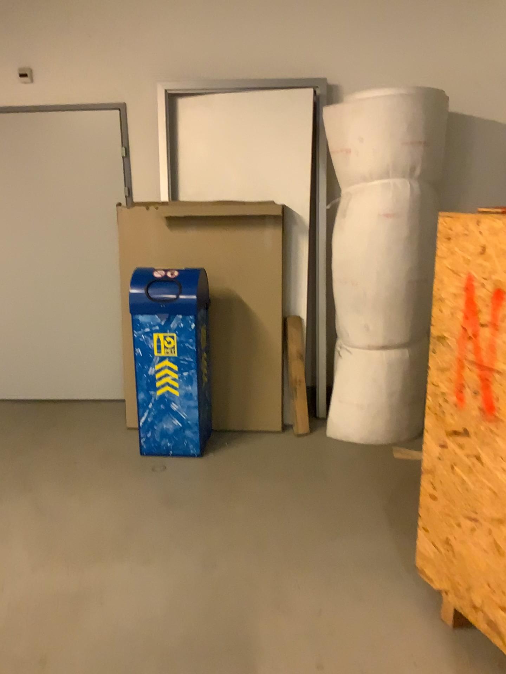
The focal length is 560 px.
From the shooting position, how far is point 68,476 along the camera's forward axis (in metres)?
3.04

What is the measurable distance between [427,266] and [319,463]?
4.24 feet

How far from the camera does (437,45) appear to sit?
3.46 m

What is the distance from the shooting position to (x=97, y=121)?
3656 millimetres

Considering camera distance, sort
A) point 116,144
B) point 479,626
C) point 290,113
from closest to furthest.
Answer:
1. point 479,626
2. point 290,113
3. point 116,144

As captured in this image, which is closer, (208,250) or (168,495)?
(168,495)

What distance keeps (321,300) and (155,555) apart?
71.6 inches

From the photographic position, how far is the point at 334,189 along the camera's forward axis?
10.9 feet

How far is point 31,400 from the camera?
416 centimetres

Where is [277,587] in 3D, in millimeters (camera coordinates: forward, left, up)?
(2172, -96, -996)

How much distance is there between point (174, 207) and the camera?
3.40 meters

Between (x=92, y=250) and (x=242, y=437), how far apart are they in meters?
1.64

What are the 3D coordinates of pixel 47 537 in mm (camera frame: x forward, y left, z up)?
(2500, 909, -924)

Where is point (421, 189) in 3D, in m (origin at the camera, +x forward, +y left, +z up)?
(3.10, -0.93, 0.77)

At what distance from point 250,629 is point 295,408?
65.9 inches

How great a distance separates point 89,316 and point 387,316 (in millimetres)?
2075

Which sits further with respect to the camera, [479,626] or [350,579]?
[350,579]

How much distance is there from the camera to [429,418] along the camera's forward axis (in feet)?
6.35

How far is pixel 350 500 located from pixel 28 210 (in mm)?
2803

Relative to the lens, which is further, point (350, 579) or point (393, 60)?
point (393, 60)

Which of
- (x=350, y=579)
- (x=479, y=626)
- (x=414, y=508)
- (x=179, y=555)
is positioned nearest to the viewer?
(x=479, y=626)

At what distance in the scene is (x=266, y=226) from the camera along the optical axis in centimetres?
336

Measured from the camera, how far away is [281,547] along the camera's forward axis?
2416mm
